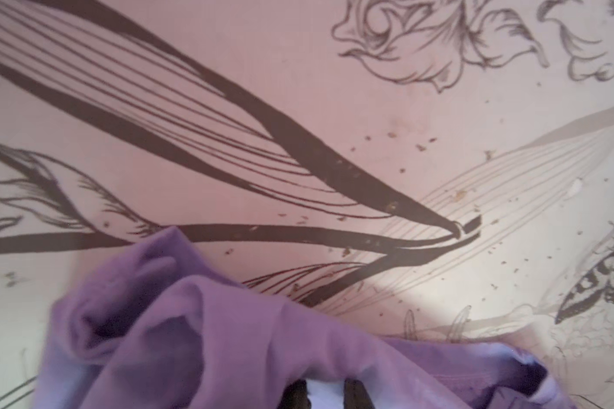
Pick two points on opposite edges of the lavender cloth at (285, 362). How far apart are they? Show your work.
Physical span ≈ 19.7 cm
Opposite edges: (42, 362), (537, 362)
Span in the image = 537 - 42 = 495 px
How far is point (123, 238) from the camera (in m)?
0.09
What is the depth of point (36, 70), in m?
0.07
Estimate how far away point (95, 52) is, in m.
0.07
